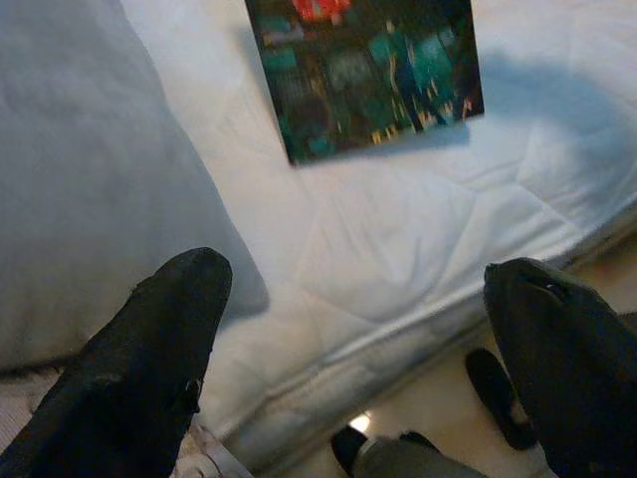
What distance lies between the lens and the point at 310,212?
0.304 metres

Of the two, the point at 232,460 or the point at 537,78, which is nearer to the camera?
the point at 232,460

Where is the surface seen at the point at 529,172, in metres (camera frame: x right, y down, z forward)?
(0.174, -0.057, 0.340)

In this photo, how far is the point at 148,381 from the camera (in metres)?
0.064

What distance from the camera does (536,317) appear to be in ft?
0.262

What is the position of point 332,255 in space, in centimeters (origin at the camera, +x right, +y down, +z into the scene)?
(0.9, 1.1, 30.1)

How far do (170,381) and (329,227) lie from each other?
0.238 m

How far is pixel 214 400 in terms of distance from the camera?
0.896 ft

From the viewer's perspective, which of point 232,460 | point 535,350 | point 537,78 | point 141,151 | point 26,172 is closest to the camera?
point 535,350

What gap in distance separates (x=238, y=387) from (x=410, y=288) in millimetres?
146

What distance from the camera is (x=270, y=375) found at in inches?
11.47

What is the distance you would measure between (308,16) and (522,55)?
211 millimetres

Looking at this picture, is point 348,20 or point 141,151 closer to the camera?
point 141,151

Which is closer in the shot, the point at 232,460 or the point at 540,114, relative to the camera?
the point at 232,460

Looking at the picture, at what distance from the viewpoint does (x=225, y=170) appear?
0.311m

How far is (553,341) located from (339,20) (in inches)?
10.88

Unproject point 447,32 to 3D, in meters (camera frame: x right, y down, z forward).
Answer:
(0.090, -0.148, 0.288)

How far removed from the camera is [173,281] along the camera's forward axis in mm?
80

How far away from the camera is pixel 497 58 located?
0.368 meters

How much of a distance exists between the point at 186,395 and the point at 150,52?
1.234 feet

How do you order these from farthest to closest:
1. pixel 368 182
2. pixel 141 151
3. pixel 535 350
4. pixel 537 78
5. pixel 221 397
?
1. pixel 537 78
2. pixel 368 182
3. pixel 221 397
4. pixel 141 151
5. pixel 535 350

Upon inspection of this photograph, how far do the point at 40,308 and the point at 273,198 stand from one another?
169 mm

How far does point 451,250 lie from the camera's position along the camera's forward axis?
0.322 metres
